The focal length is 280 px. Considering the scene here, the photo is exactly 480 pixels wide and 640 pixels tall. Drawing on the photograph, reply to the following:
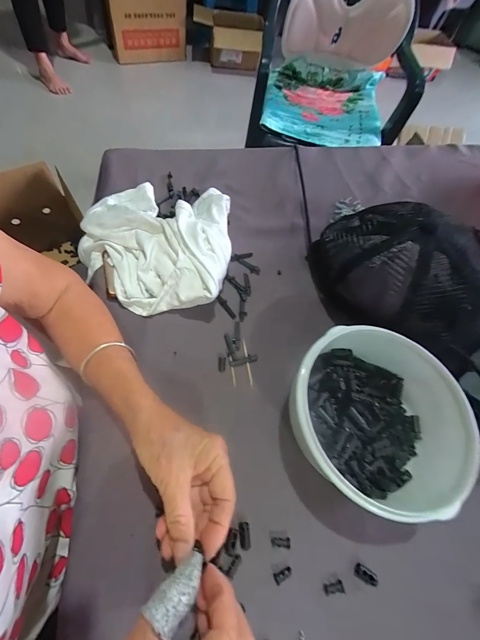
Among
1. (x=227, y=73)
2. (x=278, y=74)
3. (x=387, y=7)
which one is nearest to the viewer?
(x=387, y=7)

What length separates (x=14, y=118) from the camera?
129.1 cm

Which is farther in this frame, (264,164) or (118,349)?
(264,164)

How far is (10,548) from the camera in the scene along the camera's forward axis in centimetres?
21.1

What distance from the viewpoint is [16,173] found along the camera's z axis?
69.3cm

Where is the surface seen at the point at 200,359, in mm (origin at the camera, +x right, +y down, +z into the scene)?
(-53, 45, 355)

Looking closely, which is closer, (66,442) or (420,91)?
(66,442)

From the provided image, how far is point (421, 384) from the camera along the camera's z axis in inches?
13.67

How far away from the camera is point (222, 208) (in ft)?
1.302

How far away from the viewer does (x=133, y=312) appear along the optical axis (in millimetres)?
362

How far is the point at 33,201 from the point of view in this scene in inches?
30.17

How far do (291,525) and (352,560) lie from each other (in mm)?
59

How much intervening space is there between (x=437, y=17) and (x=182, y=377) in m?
2.195

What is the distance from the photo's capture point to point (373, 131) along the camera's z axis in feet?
2.731

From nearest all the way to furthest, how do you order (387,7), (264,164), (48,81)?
1. (264,164)
2. (387,7)
3. (48,81)

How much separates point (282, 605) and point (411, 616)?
0.372 feet

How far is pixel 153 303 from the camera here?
0.359 m

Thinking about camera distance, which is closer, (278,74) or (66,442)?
(66,442)

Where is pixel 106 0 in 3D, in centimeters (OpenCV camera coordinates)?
(-67.9, -162.1, 120.9)

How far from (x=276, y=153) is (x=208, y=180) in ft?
0.488

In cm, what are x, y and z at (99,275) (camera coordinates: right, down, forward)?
(-20.1, -6.5, 37.7)

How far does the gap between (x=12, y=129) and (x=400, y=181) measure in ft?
6.064

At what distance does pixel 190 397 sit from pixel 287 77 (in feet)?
3.349
